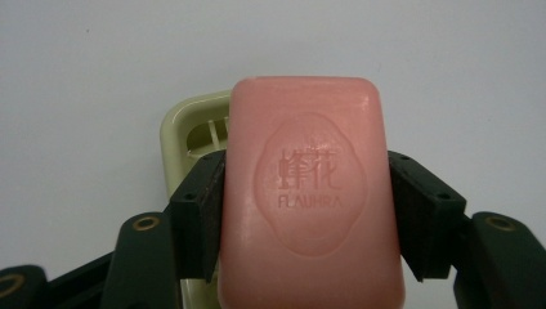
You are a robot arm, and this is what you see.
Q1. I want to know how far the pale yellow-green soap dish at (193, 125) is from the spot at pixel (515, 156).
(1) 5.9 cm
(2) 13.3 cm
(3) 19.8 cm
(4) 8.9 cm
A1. 3

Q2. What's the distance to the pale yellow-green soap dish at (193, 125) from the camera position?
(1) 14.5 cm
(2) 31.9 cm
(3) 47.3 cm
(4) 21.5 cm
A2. 1

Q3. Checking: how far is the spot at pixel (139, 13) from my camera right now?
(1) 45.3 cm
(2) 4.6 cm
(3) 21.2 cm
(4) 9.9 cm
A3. 3

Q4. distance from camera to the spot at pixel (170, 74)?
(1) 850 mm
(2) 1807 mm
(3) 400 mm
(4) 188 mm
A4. 4

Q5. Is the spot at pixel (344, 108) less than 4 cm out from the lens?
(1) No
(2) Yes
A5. 1

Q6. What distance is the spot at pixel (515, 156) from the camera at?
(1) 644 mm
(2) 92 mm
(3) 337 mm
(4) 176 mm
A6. 4

